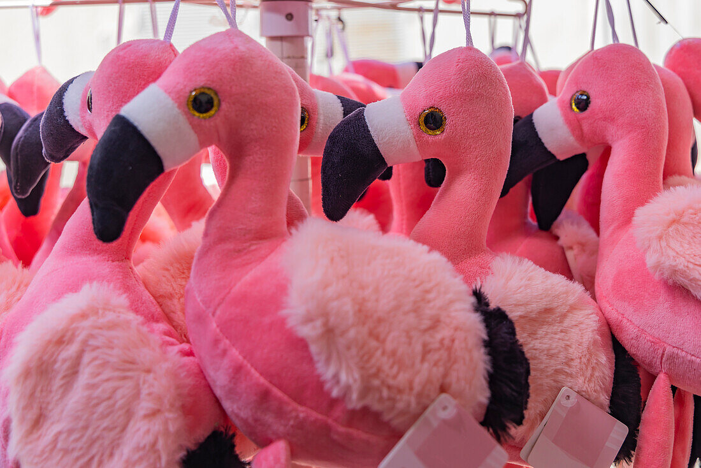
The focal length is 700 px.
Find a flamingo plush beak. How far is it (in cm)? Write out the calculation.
Position in the image: (134, 157)
Edge pixels: (92, 227), (171, 99)
Apparent span = sqrt((171 - 92)**2 + (227 - 99)**2) = 150 px
Physical span ~ 7.5 cm
Depth = focal length * physical span / apparent span = 700 * 7.5 / 150 = 35.0 cm
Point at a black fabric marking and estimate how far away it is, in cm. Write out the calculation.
Position in the image: (503, 370)
Edge pixels: (478, 287), (507, 438)
Apparent span = sqrt((507 - 478)**2 + (438 - 287)**2) = 154 px
Physical span ~ 8.2 cm
Depth = focal length * physical span / apparent span = 700 * 8.2 / 154 = 37.3 cm
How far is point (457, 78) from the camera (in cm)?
43.1
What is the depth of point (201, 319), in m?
0.38
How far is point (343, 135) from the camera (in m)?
0.42
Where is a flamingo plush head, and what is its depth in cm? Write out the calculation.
Position in the image: (422, 127)
Edge pixels: (322, 178), (506, 85)
Apparent span = sqrt((506 - 322)**2 + (178 - 85)**2) = 206 px
Physical span ~ 12.7 cm
Depth = focal length * physical span / apparent span = 700 * 12.7 / 206 = 43.2 cm
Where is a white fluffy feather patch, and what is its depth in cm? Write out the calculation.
Position in the image: (384, 321)
Edge pixels: (292, 237), (483, 412)
Apparent span = sqrt((483 - 292)**2 + (412 - 237)**2) = 259 px
Physical span ~ 13.2 cm
Depth = focal length * physical span / apparent span = 700 * 13.2 / 259 = 35.7 cm
